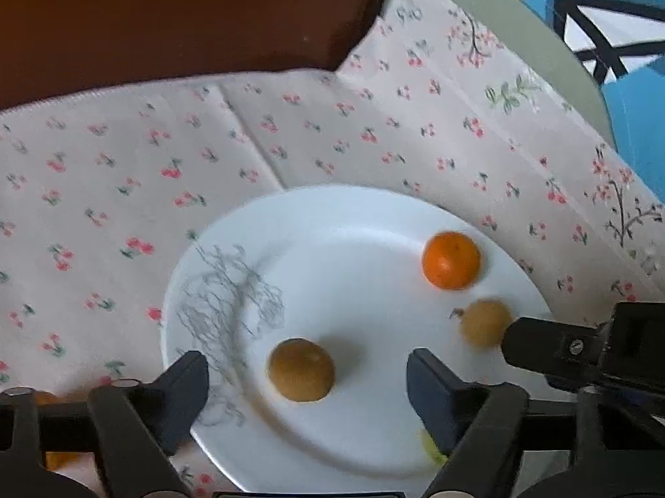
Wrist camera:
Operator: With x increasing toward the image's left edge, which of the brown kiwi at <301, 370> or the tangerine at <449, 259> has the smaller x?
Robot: The tangerine
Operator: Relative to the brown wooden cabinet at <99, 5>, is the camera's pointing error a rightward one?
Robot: Yes
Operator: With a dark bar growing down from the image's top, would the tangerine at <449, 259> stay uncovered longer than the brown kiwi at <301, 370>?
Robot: No
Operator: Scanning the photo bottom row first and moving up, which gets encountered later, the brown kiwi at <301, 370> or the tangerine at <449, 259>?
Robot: The tangerine
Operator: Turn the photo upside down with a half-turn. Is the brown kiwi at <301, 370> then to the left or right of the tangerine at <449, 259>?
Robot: Right
